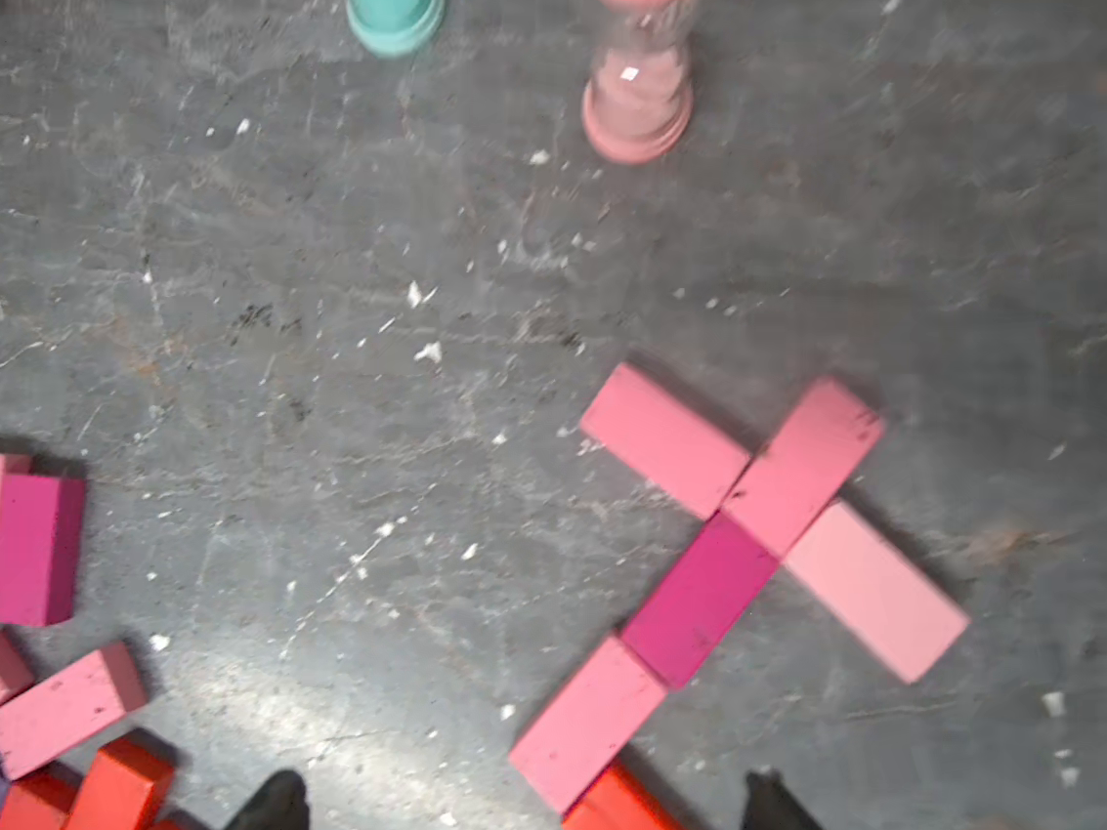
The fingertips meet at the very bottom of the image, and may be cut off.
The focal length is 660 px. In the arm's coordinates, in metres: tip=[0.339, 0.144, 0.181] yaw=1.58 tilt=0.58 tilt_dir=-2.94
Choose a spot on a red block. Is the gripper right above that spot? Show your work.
Red block: at (127, 784)
Spot straight below the gripper: (587, 614)
Gap right in the picture: about -0.186 m
Gap up in the picture: about -0.066 m
Picture right, in the arm's axes = (cos(yaw), sin(yaw)) = (cos(1.58), sin(1.58)) = (-0.009, 1.000)
Picture up, in the arm's axes = (-sin(yaw), cos(yaw)) = (-1.000, -0.009)
Move = gap right * picture right + gap up * picture up = -0.186 * (-0.009, 1.000) + (-0.066) * (-1.000, -0.009) = (0.068, -0.185) m
Goal = tip + move = (0.339, 0.144) + (0.068, -0.185) = (0.407, -0.041) m
Length of the move = sqrt(0.068^2 + (-0.185)^2) = 0.197 m
Lined up (within 0.02 m)? 0.197 >= 0.02, so no
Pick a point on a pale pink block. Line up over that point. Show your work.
Pale pink block: at (870, 585)
Spot straight below the gripper: (587, 614)
Gap right in the picture: about 0.100 m
Gap up in the picture: about 0.014 m
Picture right, in the arm's axes = (cos(yaw), sin(yaw)) = (cos(1.58), sin(1.58)) = (-0.009, 1.000)
Picture up, in the arm's axes = (-sin(yaw), cos(yaw)) = (-1.000, -0.009)
Move = gap right * picture right + gap up * picture up = 0.100 * (-0.009, 1.000) + 0.014 * (-1.000, -0.009) = (-0.015, 0.100) m
Goal = tip + move = (0.339, 0.144) + (-0.015, 0.100) = (0.324, 0.244) m
Length of the move = sqrt((-0.015)^2 + 0.100^2) = 0.101 m
Lined up before moving (within 0.02 m)? 0.101 >= 0.02, so no
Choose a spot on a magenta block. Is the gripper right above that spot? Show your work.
Magenta block: at (42, 504)
Spot straight below the gripper: (587, 614)
Gap right in the picture: about -0.233 m
Gap up in the picture: about 0.038 m
Picture right, in the arm's axes = (cos(yaw), sin(yaw)) = (cos(1.58), sin(1.58)) = (-0.009, 1.000)
Picture up, in the arm's axes = (-sin(yaw), cos(yaw)) = (-1.000, -0.009)
Move = gap right * picture right + gap up * picture up = -0.233 * (-0.009, 1.000) + 0.038 * (-1.000, -0.009) = (-0.036, -0.233) m
Goal = tip + move = (0.339, 0.144) + (-0.036, -0.233) = (0.303, -0.089) m
Length of the move = sqrt((-0.036)^2 + (-0.233)^2) = 0.236 m
Lined up (within 0.02 m)? 0.236 >= 0.02, so no
